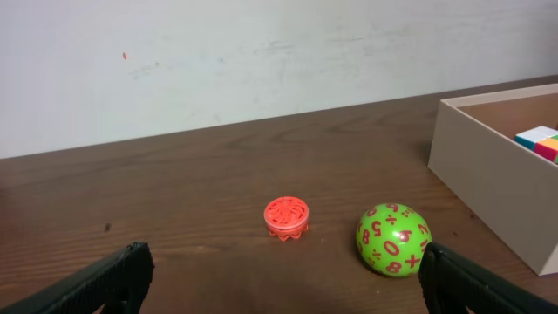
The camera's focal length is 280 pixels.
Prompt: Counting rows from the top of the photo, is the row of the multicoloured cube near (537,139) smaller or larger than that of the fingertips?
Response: Smaller.

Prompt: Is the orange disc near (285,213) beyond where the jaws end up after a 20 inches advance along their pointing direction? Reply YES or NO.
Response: NO.

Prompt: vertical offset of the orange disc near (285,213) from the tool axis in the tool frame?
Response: 5 inches down.

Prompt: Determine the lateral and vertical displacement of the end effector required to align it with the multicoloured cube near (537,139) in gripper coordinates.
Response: 11 inches to the right and 2 inches down.

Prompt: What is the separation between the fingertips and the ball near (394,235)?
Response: 7 inches.

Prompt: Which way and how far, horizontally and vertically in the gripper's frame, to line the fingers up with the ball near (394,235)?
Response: 4 inches to the right and 4 inches down.

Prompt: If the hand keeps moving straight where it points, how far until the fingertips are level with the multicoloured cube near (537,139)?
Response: 8 inches.

